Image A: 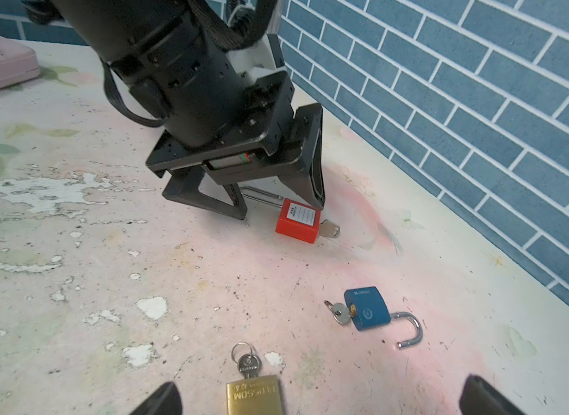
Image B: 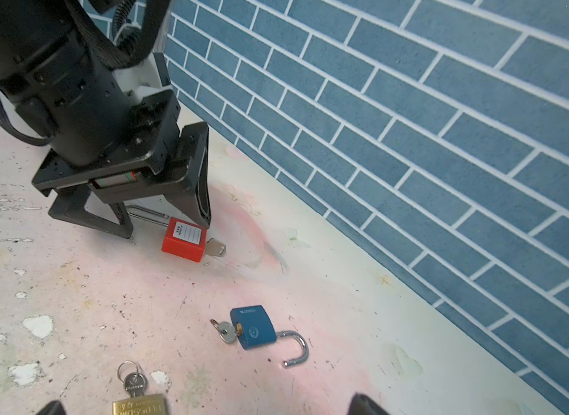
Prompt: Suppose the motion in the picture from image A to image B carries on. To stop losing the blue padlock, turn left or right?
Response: left

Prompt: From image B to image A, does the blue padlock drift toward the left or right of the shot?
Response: right

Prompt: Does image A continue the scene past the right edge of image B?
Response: no

